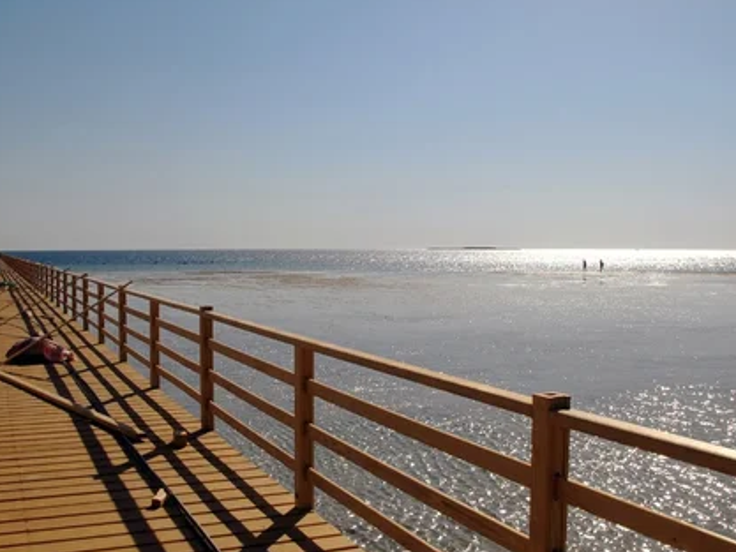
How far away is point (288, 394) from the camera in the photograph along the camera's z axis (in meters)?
16.4

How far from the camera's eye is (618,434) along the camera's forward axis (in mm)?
3046

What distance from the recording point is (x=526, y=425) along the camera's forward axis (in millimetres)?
13467

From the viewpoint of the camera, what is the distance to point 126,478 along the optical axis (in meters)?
6.45

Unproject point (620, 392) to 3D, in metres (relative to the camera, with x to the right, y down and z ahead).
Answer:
(5.63, 2.60, 17.77)

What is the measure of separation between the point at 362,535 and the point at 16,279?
35.3 m

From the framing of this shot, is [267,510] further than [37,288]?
No

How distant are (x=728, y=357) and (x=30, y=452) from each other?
21.5 metres

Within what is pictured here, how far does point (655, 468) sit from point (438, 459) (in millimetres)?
3113

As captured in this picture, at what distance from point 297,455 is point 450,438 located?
2116 mm

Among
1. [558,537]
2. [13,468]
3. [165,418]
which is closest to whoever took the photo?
[558,537]

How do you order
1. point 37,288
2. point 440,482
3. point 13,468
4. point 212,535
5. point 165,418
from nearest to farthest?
point 212,535 < point 13,468 < point 165,418 < point 440,482 < point 37,288

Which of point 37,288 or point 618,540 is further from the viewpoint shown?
point 37,288

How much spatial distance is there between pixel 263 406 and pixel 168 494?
43.0 inches

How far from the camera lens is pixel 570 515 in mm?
9430

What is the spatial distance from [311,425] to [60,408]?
16.0ft

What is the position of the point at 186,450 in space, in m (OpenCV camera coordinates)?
(-1.68, 1.62, 7.41)

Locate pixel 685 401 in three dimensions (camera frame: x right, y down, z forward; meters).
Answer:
(6.74, 2.66, 16.88)

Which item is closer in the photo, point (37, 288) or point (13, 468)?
point (13, 468)

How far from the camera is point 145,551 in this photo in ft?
15.8

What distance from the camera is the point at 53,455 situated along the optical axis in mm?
7146

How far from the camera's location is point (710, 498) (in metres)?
10.3

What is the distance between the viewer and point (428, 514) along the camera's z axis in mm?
9549
